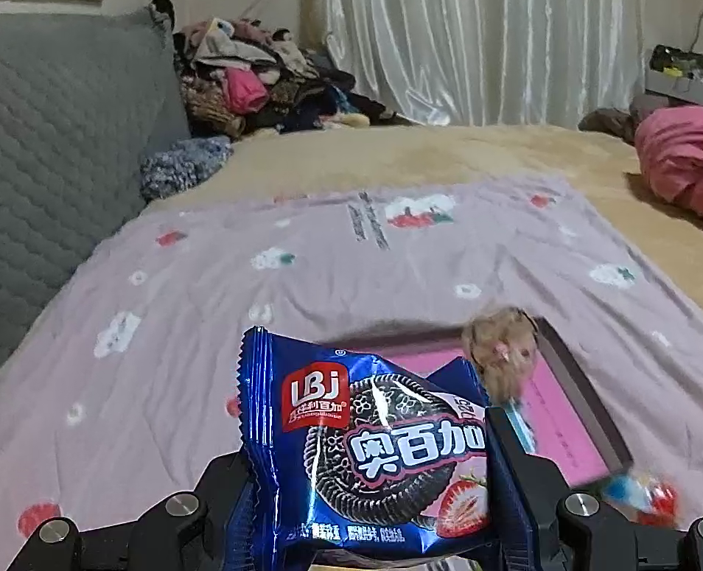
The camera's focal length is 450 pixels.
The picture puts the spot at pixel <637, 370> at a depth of forty-four centimetres.
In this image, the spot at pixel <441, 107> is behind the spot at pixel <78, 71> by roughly one hundred forty-four centimetres.
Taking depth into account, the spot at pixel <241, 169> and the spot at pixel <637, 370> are one hundred fifteen centimetres apart.
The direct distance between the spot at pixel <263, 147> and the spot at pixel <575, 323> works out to one hundred twenty-five centimetres.
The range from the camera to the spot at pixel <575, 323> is fifty-two centimetres.
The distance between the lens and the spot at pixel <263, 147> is one hundred forty-nine centimetres.
